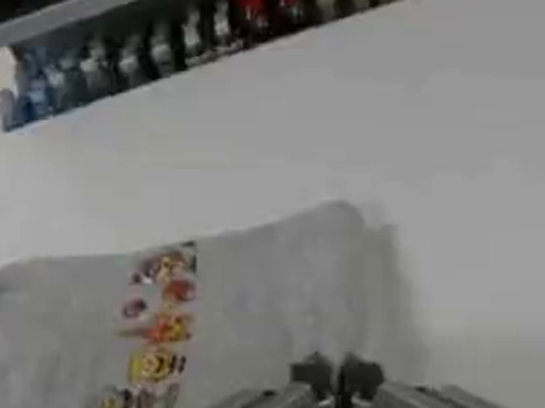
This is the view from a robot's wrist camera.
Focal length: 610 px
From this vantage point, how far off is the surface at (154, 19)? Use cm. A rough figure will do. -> 146
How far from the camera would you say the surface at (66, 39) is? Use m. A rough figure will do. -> 1.47
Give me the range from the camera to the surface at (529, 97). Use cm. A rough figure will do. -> 34
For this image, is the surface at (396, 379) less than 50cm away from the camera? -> Yes
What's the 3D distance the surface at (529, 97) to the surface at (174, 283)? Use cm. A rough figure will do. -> 22
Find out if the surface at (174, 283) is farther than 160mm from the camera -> Yes
